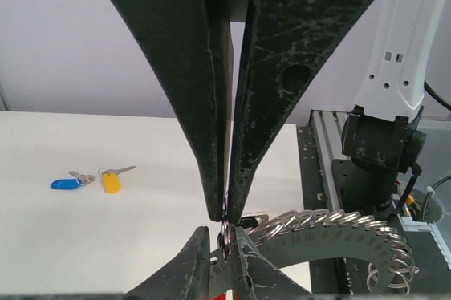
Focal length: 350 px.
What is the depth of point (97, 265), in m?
0.41
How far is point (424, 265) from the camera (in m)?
0.39
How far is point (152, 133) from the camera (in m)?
0.68
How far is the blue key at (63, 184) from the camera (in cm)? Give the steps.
Physical size: about 4.5 cm
Opposite edges: (50, 185), (80, 183)
Size in the image = sqrt((80 - 50)^2 + (185 - 183)^2) = 30 px
Depth = focal length * physical size / size in the image = 350 * 4.5 / 30 = 52.5 cm
